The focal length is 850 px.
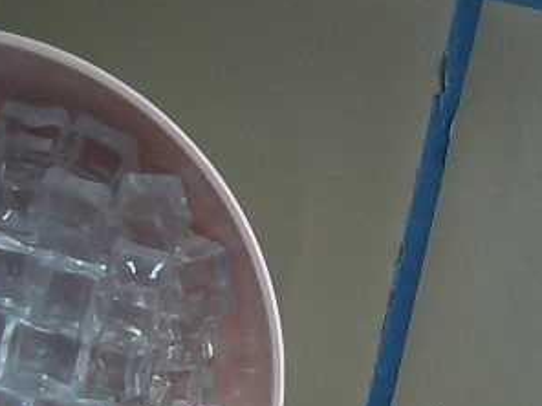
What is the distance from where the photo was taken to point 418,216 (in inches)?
13.38

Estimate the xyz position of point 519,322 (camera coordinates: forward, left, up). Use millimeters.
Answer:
(340, -102, -49)

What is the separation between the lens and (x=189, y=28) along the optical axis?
339mm

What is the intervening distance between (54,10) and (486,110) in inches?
6.83

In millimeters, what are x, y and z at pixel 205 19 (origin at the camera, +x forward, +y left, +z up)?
(339, 25, 71)

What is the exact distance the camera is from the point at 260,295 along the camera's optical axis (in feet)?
0.820

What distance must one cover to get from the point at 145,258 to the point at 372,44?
12.5 cm

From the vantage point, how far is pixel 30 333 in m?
0.293

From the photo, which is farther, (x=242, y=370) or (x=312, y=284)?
(x=312, y=284)

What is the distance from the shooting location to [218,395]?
302mm

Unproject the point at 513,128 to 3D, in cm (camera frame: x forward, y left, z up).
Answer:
(33.8, -9.6, 2.9)

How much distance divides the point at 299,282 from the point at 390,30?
106mm

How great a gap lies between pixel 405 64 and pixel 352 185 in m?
0.051

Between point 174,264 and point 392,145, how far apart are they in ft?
0.341

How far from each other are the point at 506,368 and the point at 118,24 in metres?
0.208

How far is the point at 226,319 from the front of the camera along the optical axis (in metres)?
0.300

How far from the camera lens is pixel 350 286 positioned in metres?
0.341

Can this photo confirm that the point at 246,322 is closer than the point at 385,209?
Yes

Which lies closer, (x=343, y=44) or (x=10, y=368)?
(x=10, y=368)

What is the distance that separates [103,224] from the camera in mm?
292

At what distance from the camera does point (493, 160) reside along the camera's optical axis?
1.110 feet
